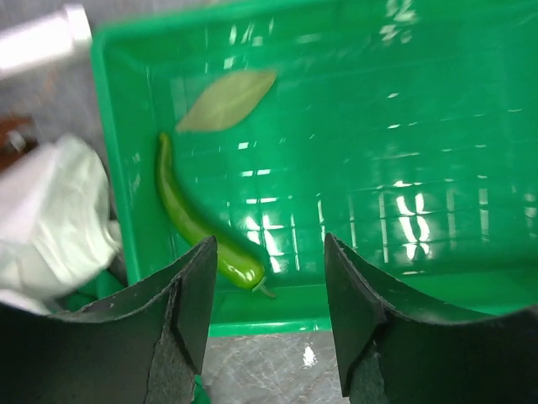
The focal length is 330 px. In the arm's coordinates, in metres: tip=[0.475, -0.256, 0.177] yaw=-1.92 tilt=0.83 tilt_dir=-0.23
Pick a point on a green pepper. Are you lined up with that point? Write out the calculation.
Green pepper: at (239, 267)
Where the gripper would land if it went straight down: (293, 213)
Offset right in the image ≈ -0.044 m
Offset up in the image ≈ -0.045 m
Image right, in the arm's axes = (cos(yaw), sin(yaw)) = (cos(-1.92), sin(-1.92)) = (-0.342, -0.940)
Image up, in the arm's axes = (-sin(yaw), cos(yaw)) = (0.940, -0.342)
Move = offset right · image right + offset up · image up = -0.044 · (-0.342, -0.940) + (-0.045) · (0.940, -0.342) = (-0.027, 0.057) m
Goal = tip + move = (0.475, -0.256) + (-0.027, 0.057) = (0.448, -0.199) m
Distance to move = √((-0.027)² + 0.057²) = 0.063 m
Lined up (within 0.02 m)? 0.063 ≥ 0.02, so no
